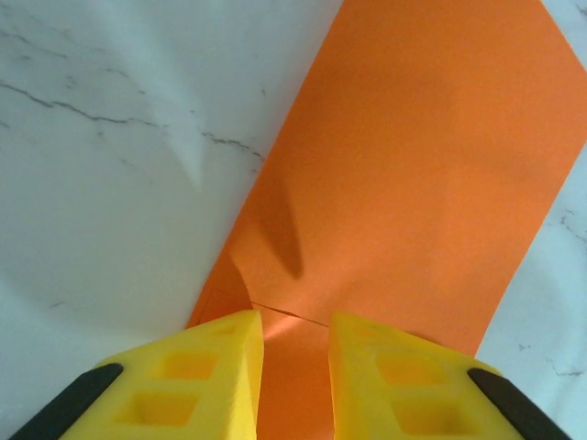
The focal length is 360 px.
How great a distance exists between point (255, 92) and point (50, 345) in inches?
2.84

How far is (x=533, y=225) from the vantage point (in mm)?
130

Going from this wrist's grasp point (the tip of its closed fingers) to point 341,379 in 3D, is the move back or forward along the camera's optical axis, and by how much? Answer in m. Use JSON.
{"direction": "back", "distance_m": 0.021}

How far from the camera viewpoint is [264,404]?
98 mm

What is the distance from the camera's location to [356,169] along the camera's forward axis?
0.098 meters

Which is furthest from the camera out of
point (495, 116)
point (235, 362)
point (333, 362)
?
point (495, 116)

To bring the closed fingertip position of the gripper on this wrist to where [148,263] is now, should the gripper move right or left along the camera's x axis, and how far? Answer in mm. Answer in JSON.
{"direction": "left", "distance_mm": 34}

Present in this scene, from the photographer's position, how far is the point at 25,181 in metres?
0.070

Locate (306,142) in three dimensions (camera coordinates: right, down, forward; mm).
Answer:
(4, -19, 92)

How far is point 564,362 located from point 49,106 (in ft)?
0.655

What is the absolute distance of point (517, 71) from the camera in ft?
0.378

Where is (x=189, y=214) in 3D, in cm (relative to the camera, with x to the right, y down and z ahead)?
(-2.4, -0.1, 8.3)

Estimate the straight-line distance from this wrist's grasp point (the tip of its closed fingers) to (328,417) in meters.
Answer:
0.034

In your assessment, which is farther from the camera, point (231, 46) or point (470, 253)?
point (470, 253)

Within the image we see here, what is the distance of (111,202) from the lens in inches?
3.02

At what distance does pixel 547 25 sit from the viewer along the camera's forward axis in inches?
4.62

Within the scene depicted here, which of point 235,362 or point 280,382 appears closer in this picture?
point 235,362

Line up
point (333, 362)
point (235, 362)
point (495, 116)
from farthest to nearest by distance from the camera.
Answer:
point (495, 116)
point (333, 362)
point (235, 362)

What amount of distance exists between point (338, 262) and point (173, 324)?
46mm

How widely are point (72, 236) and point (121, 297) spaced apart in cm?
1.7

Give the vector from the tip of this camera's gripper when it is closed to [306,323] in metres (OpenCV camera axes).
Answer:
(0.003, -0.001, 0.004)

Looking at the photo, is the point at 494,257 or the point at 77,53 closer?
the point at 77,53

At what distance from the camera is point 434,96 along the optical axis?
0.343 ft

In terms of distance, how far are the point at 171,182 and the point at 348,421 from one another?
0.062 metres

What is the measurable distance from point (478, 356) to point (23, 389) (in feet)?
0.445

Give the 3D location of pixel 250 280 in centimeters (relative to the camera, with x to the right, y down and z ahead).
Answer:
(-1.1, 1.6, 9.1)

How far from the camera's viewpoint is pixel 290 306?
0.317 feet
